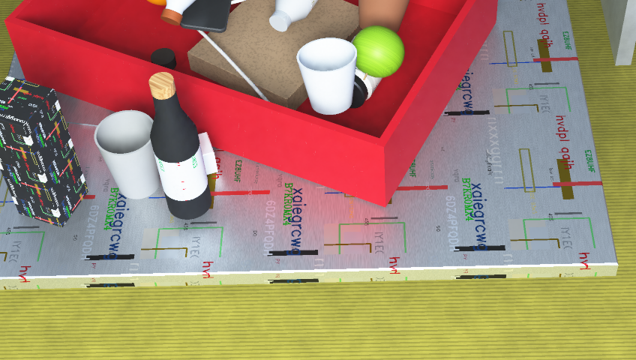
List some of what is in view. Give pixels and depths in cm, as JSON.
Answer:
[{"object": "box", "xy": [270, 48], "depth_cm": 164.5}, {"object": "cap", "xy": [164, 58], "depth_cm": 167.3}]

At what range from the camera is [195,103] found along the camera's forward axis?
1523 millimetres

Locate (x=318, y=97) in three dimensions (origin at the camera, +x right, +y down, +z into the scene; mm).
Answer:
(1, -111, 1510)

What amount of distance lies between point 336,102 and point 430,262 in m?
0.257

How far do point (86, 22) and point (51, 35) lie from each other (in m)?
0.197

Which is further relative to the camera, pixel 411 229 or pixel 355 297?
pixel 355 297

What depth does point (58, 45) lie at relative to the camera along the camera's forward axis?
157.8cm

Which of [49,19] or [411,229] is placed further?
[49,19]

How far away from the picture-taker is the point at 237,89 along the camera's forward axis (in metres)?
1.636

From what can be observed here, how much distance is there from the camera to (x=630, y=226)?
7.992ft

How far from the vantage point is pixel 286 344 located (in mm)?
2294

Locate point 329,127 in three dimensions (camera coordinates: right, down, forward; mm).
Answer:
(15, -66, 1423)

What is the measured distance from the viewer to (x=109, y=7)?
178.3 centimetres

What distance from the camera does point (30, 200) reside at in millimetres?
1481

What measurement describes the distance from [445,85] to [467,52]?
8.3 cm

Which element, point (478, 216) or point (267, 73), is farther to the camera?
point (267, 73)

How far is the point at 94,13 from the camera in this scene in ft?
5.827

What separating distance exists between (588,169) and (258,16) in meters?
0.545
